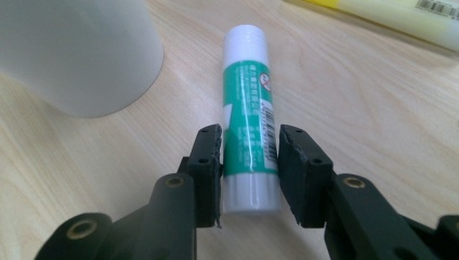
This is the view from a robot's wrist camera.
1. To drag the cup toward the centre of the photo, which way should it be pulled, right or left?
right
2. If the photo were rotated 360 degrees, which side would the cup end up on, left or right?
left
